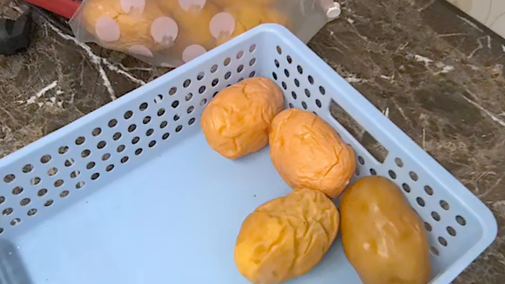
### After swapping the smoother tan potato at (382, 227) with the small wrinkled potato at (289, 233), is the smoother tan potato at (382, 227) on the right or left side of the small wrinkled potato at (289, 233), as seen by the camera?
left

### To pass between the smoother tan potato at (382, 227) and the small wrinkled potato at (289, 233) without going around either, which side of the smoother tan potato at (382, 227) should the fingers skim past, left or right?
left

